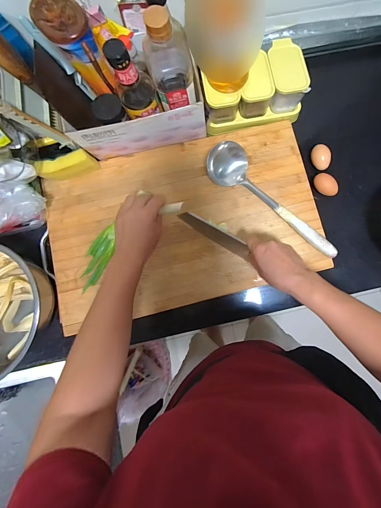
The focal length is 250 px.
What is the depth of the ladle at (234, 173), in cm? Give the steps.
Edge pixels: (222, 141), (331, 258)
Actual size: about 32.9 cm
Size in the image = sqrt((331 - 222)^2 + (258 - 141)^2) = 160 px
Depth = focal length * actual size / size in the image = 250 * 32.9 / 160 = 51.4 cm
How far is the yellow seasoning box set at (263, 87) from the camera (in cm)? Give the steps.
Edge pixels: (203, 94), (310, 77)
Actual size: about 23.2 cm
Size in the image = sqrt((310 - 203)^2 + (94 - 77)^2) = 108 px
Depth = focal length * actual size / size in the image = 250 * 23.2 / 108 = 53.7 cm
